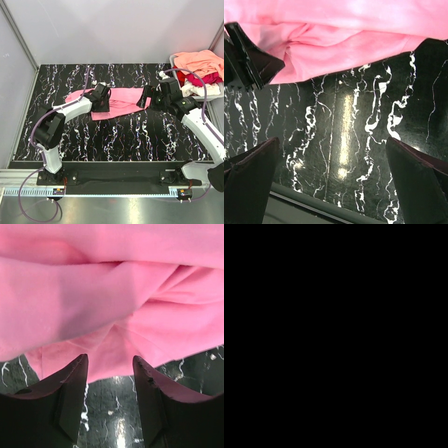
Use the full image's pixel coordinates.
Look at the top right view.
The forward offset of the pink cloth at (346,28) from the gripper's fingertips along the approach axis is 23 centimeters.
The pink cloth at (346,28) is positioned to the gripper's right.
